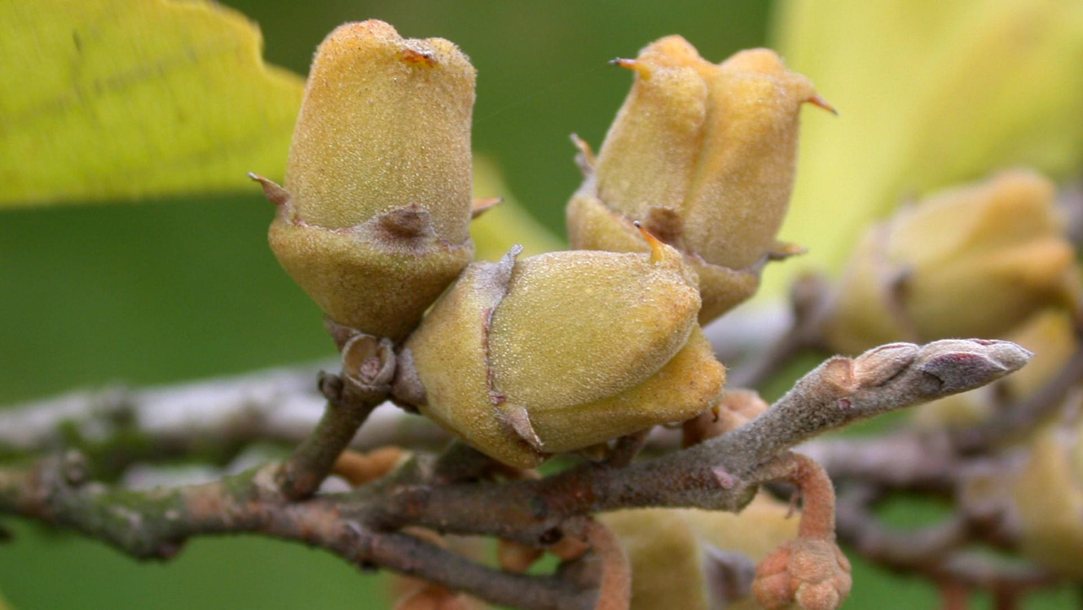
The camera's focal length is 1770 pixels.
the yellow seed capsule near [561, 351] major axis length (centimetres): 1.3
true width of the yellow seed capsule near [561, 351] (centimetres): 0.8
